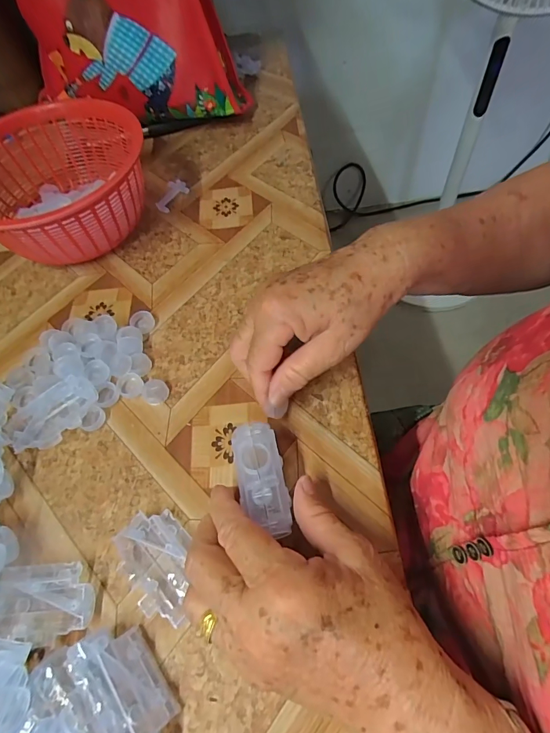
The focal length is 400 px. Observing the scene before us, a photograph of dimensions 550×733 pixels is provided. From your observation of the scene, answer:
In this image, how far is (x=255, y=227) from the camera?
1.367 feet

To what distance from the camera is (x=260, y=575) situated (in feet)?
0.61

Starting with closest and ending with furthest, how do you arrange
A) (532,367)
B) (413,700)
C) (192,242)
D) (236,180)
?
1. (413,700)
2. (532,367)
3. (192,242)
4. (236,180)

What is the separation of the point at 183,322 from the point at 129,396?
0.08m

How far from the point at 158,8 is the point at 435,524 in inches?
24.08

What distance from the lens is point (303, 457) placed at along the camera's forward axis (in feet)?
0.93

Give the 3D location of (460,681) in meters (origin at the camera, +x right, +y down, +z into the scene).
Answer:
(0.084, 0.142, 0.180)

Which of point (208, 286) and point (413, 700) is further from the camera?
point (208, 286)

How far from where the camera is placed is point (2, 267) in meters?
0.42

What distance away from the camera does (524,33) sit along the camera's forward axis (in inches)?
31.26

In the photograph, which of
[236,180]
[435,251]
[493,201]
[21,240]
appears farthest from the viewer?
[236,180]

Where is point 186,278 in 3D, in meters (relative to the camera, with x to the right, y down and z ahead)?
(-0.086, -0.086, 0.387)

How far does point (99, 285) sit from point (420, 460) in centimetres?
34.0

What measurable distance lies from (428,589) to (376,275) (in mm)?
248

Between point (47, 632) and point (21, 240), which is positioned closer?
point (47, 632)

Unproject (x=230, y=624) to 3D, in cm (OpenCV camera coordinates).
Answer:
(-2.1, 12.3, 18.9)

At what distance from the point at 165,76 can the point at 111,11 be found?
0.07 meters

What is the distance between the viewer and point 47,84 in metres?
0.55

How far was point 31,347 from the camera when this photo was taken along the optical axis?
0.36 metres

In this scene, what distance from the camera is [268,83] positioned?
0.61 metres

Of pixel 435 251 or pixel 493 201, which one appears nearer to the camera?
pixel 435 251

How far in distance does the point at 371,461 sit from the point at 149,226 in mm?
340

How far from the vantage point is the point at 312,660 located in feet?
0.57
